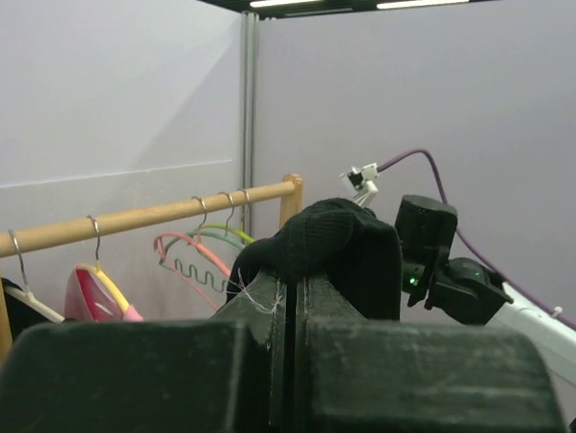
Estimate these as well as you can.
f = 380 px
Give me the range from the camera to the point at [234, 154]. Report lengths in m. Tell me briefly. Answer: I'd estimate 1.02 meters.
Is the point at [539, 63] out past 0.3 meters from the camera? Answer: Yes
What's the range from the camera to the point at [156, 139], in m? Tell me briefly. Answer: Around 0.82 meters.
